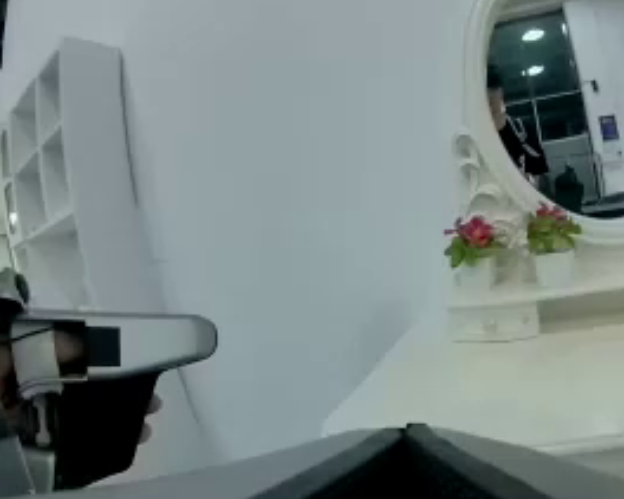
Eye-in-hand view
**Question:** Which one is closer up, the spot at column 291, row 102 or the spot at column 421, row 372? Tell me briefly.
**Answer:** Looks like the spot at column 421, row 372.

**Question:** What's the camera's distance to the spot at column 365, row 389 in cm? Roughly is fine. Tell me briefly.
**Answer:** Its depth is about 58 centimetres.

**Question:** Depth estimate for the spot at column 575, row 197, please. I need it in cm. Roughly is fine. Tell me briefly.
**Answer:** The spot at column 575, row 197 sits about 59 centimetres away.

